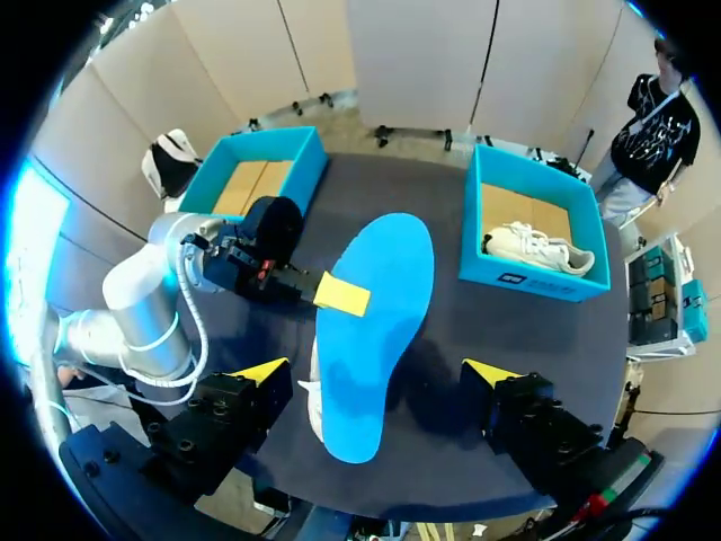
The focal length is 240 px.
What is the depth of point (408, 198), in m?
0.587
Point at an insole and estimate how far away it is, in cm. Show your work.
Location: (386, 259)
Edges: (317, 316), (406, 348)
Span in the image = √((406 − 317)² + (348 − 316)²) = 95 px
True span ≈ 7.8 cm
Distance from the camera = focal length × true span / span in the image = 240 × 7.8 / 95 = 19.7 cm
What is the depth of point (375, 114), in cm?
144.7
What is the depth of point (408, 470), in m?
0.402
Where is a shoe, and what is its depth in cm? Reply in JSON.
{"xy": [514, 241], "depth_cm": 45.8}
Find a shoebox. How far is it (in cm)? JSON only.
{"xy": [268, 162], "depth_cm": 66.2}
